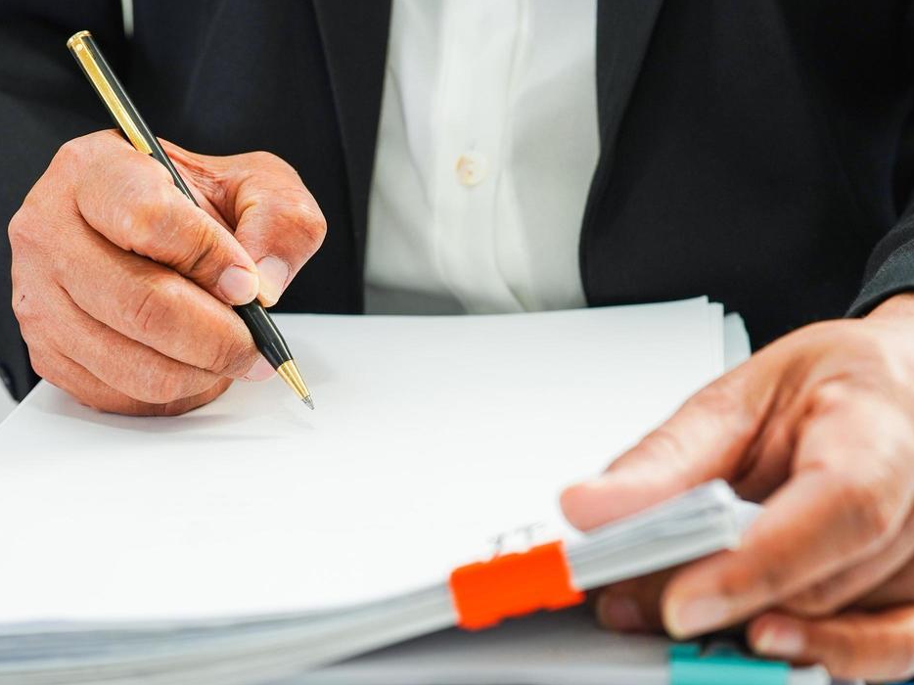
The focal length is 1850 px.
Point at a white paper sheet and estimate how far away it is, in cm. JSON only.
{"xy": [282, 479], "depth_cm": 55.7}
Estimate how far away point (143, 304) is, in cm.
59.8
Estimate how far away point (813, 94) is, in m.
0.728
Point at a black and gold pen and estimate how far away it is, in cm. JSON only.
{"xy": [153, 149], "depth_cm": 64.0}
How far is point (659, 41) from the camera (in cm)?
71.4
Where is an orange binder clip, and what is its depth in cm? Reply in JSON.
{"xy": [513, 586], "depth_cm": 44.4}
